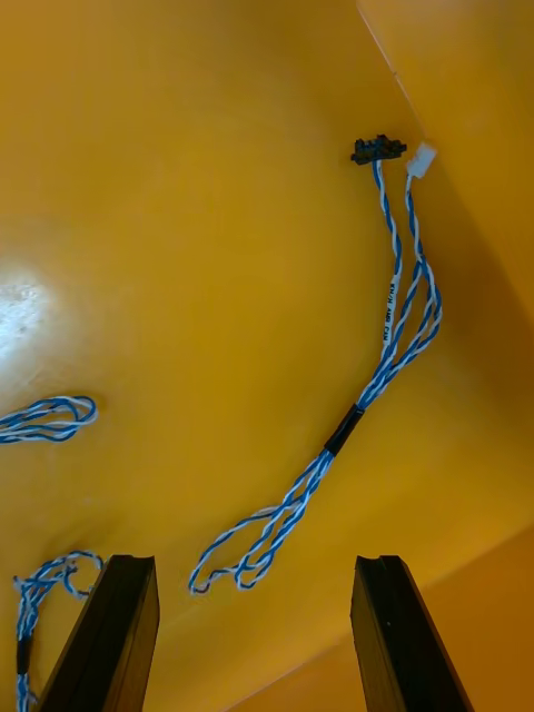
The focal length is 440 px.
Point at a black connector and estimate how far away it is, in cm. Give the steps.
Pixel: (381, 147)
Endpoints: (354, 153), (403, 143)
Size in pixels = sqrt((403 - 354)^2 + (153 - 143)^2) = 50 px
Physical size ≈ 1.4 cm
Distance from the camera = focal length * physical size / size in pixels = 440 * 1.4 / 50 = 12.3 cm
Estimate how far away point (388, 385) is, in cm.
15.5
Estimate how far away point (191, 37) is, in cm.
12.0
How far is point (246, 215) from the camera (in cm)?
13.5
